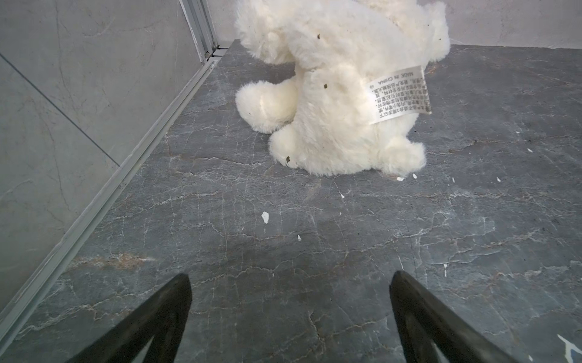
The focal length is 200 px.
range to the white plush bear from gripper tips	4.2 in
